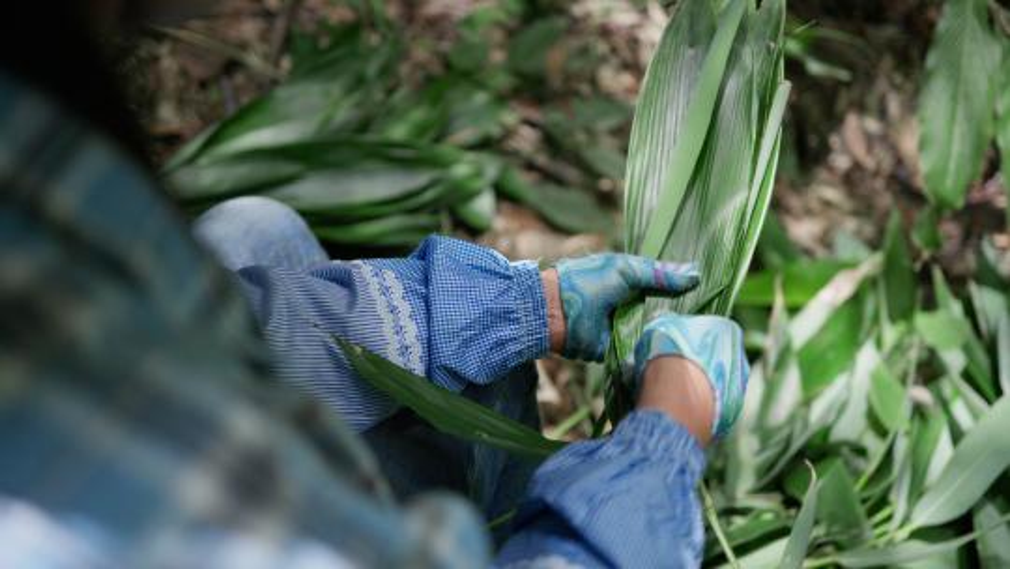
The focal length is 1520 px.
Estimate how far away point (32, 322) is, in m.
0.872
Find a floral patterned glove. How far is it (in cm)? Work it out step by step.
Pixel: (608, 294)
Opposite edges: (565, 320), (692, 264)
Apparent size = √((692 - 565)² + (320 - 264)²) = 139 px
Real size ≈ 13.4 cm
Depth = focal length × real size / apparent size = 1520 × 13.4 / 139 = 146.5 cm
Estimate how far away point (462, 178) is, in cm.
208.4
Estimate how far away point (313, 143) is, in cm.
199.7
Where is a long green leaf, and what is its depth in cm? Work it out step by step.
Pixel: (447, 407)
Opposite edges: (335, 339), (550, 453)
Apparent size = √((550 - 335)² + (453 - 339)²) = 243 px
Real size ≈ 21.6 cm
Depth = focal length × real size / apparent size = 1520 × 21.6 / 243 = 135.1 cm
